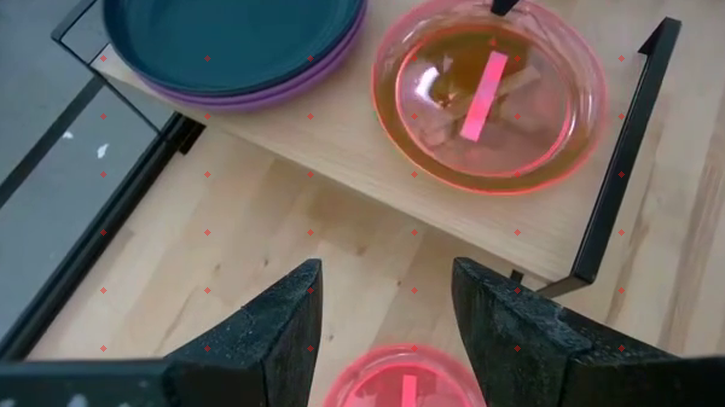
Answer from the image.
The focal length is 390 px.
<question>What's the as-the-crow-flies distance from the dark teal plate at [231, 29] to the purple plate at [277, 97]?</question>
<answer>7 centimetres</answer>
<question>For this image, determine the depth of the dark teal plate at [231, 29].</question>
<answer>29 centimetres</answer>
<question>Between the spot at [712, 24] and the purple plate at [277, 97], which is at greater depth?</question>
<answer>The spot at [712, 24]</answer>
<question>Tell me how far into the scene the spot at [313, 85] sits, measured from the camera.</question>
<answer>30 centimetres</answer>
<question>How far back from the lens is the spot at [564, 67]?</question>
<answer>28 centimetres</answer>
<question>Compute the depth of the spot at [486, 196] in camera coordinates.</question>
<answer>26 centimetres</answer>
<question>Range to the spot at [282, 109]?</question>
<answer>30 centimetres</answer>
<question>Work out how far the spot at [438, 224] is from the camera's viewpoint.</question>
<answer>26 centimetres</answer>
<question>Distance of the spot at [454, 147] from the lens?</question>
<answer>27 centimetres</answer>
